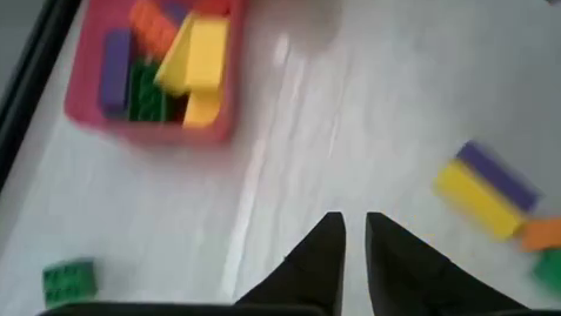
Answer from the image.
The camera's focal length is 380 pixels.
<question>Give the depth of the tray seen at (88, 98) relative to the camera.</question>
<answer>323 millimeters</answer>
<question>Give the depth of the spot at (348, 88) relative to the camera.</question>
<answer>366 millimeters</answer>
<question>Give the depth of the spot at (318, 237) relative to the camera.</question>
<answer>87 millimeters</answer>
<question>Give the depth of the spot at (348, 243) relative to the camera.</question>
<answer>325 millimeters</answer>
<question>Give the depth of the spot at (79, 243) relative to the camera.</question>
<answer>349 millimeters</answer>
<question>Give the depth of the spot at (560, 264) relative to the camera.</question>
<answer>283 millimeters</answer>
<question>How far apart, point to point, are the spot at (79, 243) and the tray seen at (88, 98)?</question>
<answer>130 millimeters</answer>
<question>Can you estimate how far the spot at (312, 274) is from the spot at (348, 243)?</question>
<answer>267 millimeters</answer>
